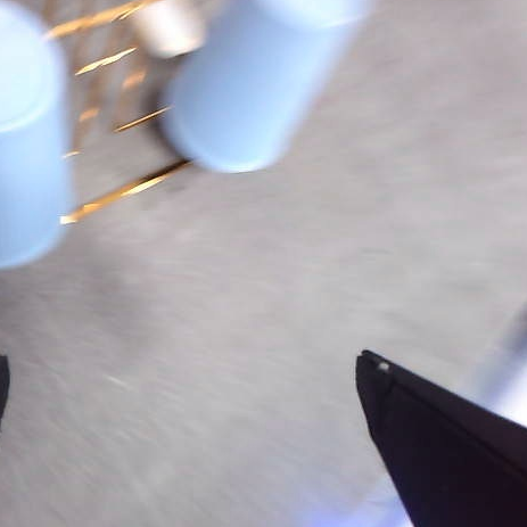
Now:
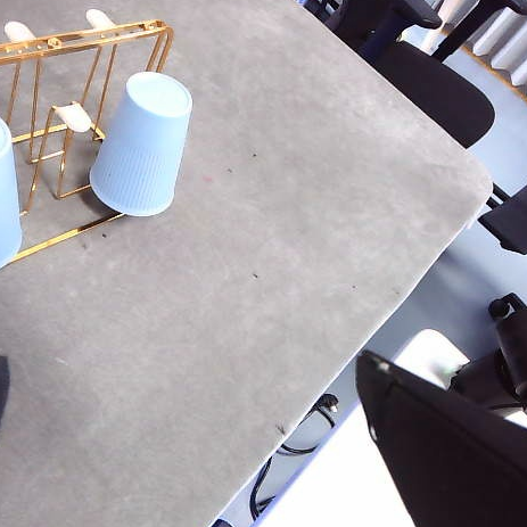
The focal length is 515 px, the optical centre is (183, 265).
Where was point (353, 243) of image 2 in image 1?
[501, 202]
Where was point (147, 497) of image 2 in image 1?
out of view
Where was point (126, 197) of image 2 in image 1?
[219, 143]
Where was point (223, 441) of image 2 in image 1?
[320, 491]
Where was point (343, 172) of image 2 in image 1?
[497, 93]
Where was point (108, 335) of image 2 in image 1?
[178, 341]
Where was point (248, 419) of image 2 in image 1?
[352, 460]
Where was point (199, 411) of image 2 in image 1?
[292, 450]
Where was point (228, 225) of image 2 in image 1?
[342, 174]
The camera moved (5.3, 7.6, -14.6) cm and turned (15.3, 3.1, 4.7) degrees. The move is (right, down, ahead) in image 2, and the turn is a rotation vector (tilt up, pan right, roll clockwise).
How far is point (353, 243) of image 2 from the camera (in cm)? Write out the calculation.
Match in image 1: (501, 202)
Lens distortion: small
Corrected for the turn = (501, 202) rotated by (-15.3, -3.1, -4.7) degrees = (462, 316)
Disparity in x = 462 - 353 = 109 px
Pixels from centre = 462 - 183 = 279 px
Depth = (focal length × move right - pixels from centre × move ahead) / disparity = (515 × 5.3 - 279 × (-14.6)) / 109 = (2729.5 - (-4073.4)) / 109 = 6802.9 / 109 = 62.4 cm
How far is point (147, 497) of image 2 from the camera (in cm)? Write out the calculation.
Match in image 1: out of view, so can't triangulate
Depth by eye ≈ 39.6 cm
